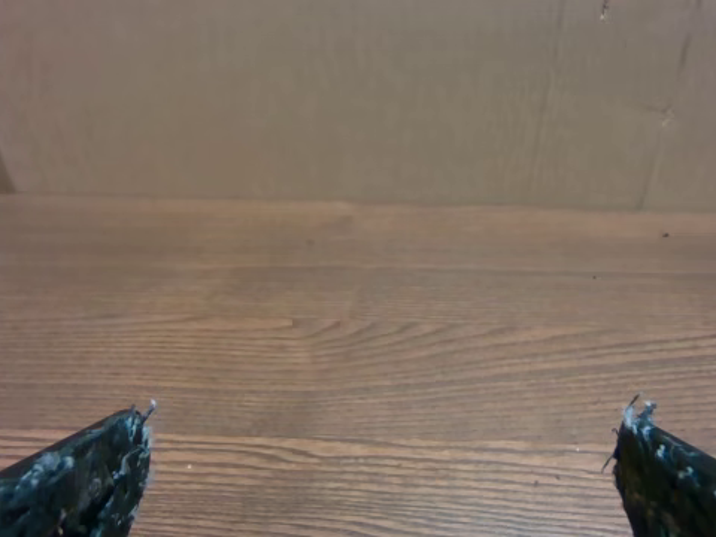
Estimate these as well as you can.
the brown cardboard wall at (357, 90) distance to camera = 562 millimeters.
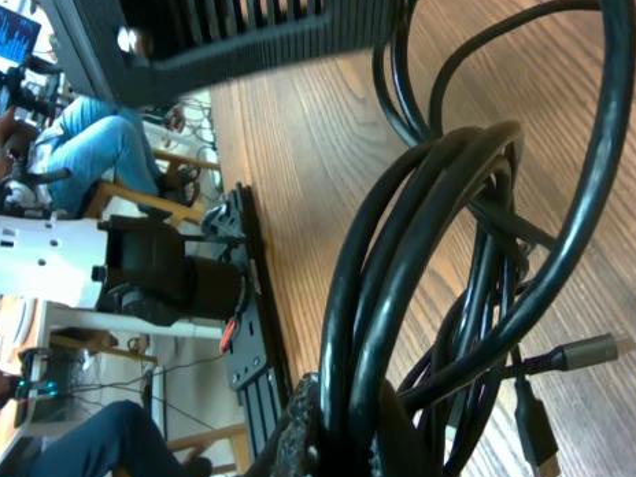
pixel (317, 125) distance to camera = 508 millimeters.
